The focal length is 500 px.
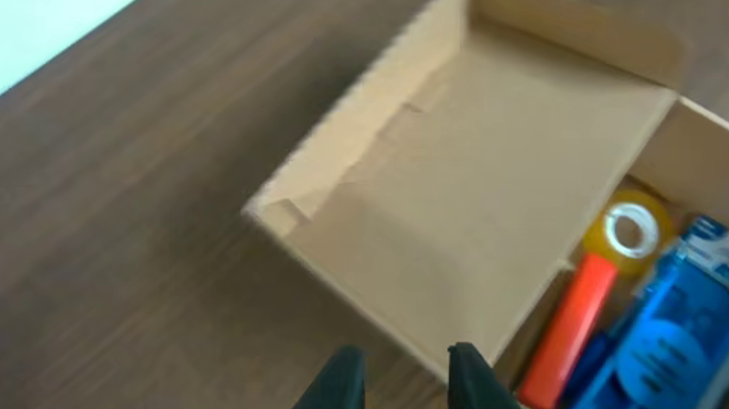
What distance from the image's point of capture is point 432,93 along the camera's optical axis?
30.4 centimetres

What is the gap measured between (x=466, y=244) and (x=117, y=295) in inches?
10.21

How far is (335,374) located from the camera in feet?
0.262

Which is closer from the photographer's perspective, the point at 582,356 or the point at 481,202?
the point at 481,202

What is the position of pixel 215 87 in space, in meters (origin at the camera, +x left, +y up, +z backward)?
(0.120, 0.096, -0.413)

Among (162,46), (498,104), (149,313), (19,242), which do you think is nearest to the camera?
(498,104)

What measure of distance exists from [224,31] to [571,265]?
1.104ft

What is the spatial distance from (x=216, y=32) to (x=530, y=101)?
281 mm

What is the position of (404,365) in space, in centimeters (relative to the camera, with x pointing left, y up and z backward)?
(-2.7, -10.6, -32.7)

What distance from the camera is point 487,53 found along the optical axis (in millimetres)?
306

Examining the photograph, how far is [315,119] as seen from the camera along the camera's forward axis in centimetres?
39.1

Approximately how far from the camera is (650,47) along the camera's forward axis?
24.7cm

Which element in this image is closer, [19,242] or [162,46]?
[19,242]

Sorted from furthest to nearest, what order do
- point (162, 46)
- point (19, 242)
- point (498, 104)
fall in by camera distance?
1. point (162, 46)
2. point (19, 242)
3. point (498, 104)

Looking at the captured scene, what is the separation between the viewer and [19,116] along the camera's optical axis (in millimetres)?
429

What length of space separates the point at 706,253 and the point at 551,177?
5.59 inches

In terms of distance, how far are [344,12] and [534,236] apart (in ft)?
0.886

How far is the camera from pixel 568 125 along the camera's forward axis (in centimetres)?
26.4

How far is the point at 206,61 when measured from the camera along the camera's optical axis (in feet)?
1.382

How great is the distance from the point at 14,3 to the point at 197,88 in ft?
0.480

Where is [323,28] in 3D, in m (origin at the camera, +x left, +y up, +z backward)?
(0.034, 0.148, -0.416)

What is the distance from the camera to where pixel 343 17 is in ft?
1.368

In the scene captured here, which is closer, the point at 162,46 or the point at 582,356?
the point at 582,356
